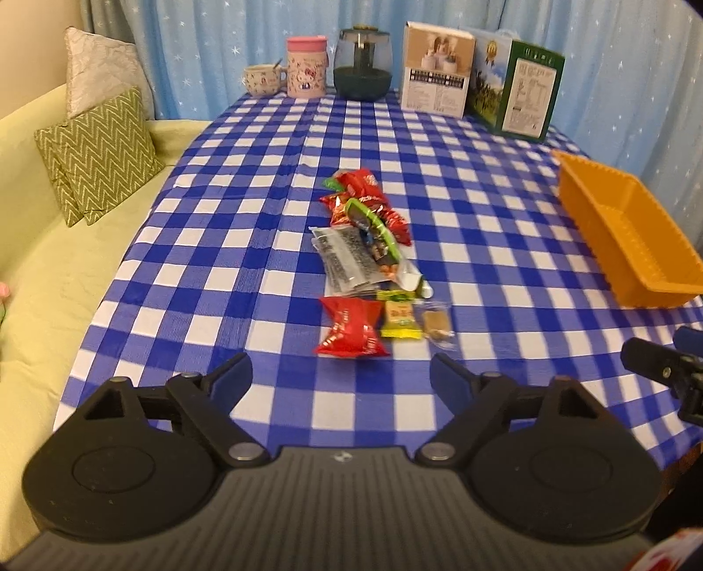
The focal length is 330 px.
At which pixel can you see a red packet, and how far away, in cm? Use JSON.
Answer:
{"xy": [350, 326], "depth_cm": 21.9}

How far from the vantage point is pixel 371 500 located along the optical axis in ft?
0.155

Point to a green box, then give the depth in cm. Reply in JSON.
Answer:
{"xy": [525, 90], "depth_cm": 46.1}

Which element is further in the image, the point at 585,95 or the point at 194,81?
the point at 194,81

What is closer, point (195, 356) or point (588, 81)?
point (195, 356)

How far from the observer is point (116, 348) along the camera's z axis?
0.225 m

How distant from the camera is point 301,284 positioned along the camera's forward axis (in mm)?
281

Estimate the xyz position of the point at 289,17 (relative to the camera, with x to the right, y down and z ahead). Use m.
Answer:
(-0.157, -0.772, 0.739)

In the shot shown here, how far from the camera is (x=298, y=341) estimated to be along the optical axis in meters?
0.243

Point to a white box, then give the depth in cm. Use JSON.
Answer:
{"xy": [437, 75], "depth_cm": 53.3}

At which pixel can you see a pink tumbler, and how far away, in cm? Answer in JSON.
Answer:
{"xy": [306, 66], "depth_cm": 57.5}

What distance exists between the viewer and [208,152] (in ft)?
1.441

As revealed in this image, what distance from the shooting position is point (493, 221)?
0.356 metres

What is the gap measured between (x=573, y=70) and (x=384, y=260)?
0.893 m

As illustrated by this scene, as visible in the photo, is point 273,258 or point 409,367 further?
point 273,258

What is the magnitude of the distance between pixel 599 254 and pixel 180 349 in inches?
17.96

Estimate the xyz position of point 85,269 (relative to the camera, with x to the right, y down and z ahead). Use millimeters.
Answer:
(-730, -25, 722)

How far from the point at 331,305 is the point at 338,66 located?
59.9cm

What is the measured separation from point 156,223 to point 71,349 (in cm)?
52.9

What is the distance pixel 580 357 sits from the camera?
232mm

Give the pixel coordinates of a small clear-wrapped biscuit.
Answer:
(436, 324)

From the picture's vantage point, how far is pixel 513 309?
269 millimetres

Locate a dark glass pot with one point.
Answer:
[363,66]
